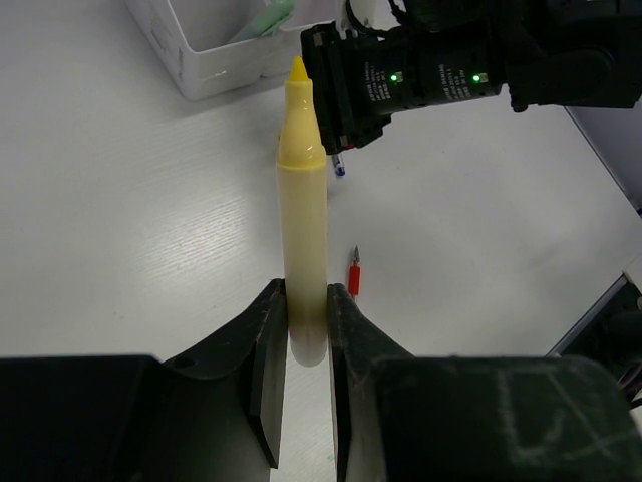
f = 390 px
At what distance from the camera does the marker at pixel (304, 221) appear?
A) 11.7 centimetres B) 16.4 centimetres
A
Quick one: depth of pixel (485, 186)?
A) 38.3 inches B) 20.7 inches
B
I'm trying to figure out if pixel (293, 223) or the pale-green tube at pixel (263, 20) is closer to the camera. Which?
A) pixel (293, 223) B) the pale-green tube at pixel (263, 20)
A
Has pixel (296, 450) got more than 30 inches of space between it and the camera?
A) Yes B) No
B
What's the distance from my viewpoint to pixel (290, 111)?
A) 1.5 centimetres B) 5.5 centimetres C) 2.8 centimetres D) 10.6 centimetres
D
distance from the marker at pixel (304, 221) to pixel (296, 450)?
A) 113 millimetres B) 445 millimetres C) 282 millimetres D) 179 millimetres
C
